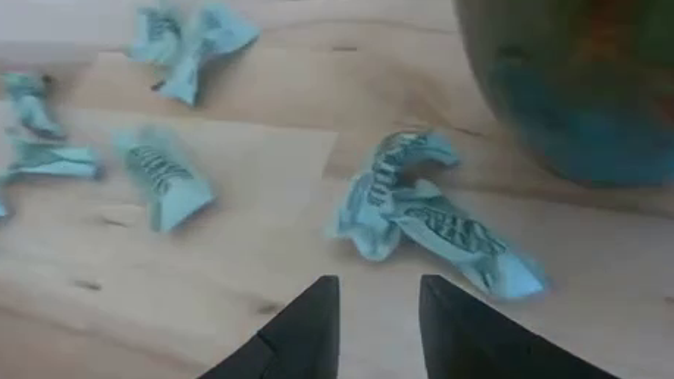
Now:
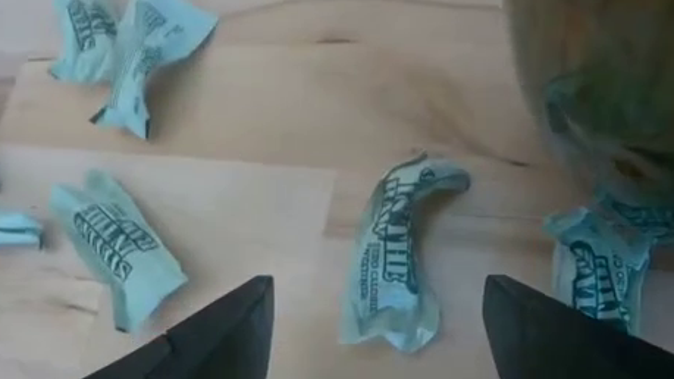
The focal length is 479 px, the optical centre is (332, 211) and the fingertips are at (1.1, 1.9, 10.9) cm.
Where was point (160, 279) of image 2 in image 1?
[191, 198]
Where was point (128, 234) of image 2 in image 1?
[170, 165]
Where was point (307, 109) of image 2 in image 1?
[322, 92]
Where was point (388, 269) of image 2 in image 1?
[372, 194]
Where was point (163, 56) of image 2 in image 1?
[216, 47]
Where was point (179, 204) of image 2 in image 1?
[212, 151]
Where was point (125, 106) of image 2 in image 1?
[182, 78]
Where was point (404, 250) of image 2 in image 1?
[388, 184]
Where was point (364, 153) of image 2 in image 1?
[363, 123]
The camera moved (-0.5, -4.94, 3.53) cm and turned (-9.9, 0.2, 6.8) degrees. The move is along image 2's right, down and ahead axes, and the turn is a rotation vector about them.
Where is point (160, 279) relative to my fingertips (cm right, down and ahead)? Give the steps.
Match in image 1: (191, 198)
Lens distortion: small
With the camera's turn undone = (191, 198) rotated by (9.9, -0.2, -6.8) degrees = (181, 131)
Parallax in y = 131 - 279 = -148 px
Pixels from centre = 131 - 211 = -80 px
Depth = (focal length * move down - pixels from centre * move ahead) / parallax = (479 * (-4.94) - (-80) * 3.53) / (-148) = (-2366.26 - (-282.4)) / (-148) = -2083.86 / (-148) = 14.1 cm
Right of the camera = (x - centre x) * depth / focal length = (160 - 332) * 14.1 / 479 = -5.1 cm
Down from the camera = (y - centre y) * depth / focal length = (279 - 211) * 14.1 / 479 = 2.0 cm
From the fingertips = (right, down, depth) - fingertips = (-5.1, 2.0, 14.1) - (1.1, 1.9, 10.9) = (-6.2, 0.1, 3.2) cm
Between the fingers? no
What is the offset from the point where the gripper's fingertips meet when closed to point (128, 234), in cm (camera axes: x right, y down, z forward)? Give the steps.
Match in image 1: (170, 165)
Lens distortion: small
With the camera's turn undone = (170, 165) rotated by (9.9, -0.2, -6.8) degrees = (154, 100)
Parallax in y = 100 - 234 = -134 px
Pixels from centre = 100 - 211 = -111 px
Depth = (focal length * move down - pixels from centre * move ahead) / parallax = (479 * (-4.94) - (-111) * 3.53) / (-134) = (-2366.26 - (-391.83)) / (-134) = -1974.43 / (-134) = 14.7 cm
Right of the camera = (x - centre x) * depth / focal length = (128 - 332) * 14.7 / 479 = -6.3 cm
Down from the camera = (y - centre y) * depth / focal length = (234 - 211) * 14.7 / 479 = 0.7 cm
From the fingertips = (right, down, depth) - fingertips = (-6.3, 0.7, 14.7) - (1.1, 1.9, 10.9) = (-7.4, -1.2, 3.8) cm
Between the fingers? no
